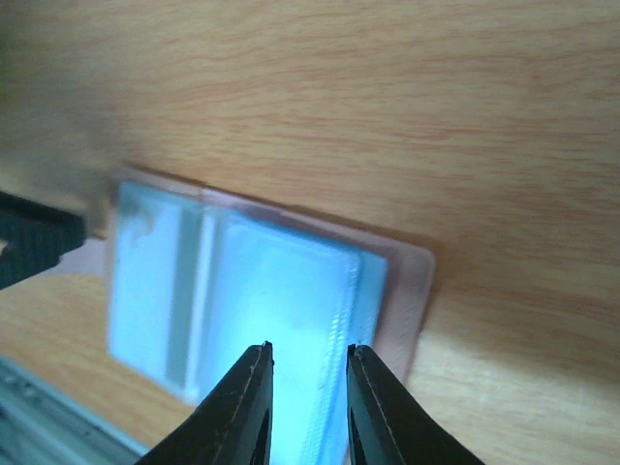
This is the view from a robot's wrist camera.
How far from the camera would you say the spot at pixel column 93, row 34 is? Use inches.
About 8 in
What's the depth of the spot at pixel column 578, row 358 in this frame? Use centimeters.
About 11 cm
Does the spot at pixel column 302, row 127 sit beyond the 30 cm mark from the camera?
No
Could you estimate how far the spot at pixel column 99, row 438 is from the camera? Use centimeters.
About 24 cm
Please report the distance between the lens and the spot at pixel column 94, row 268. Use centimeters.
About 21 cm
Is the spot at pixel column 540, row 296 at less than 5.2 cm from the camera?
No
